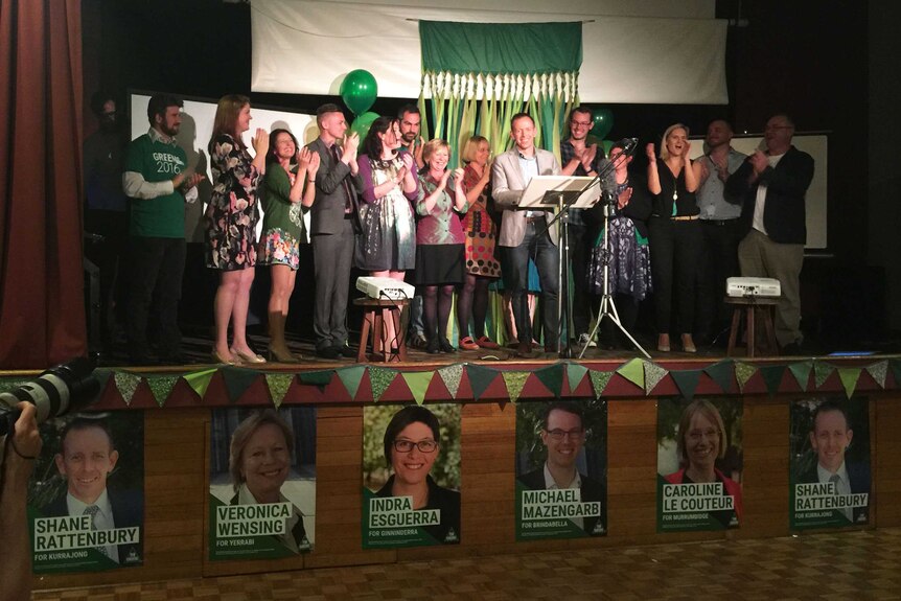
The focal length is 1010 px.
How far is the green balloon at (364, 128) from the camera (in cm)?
676.6
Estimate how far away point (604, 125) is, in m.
7.49
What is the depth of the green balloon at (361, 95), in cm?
676.6
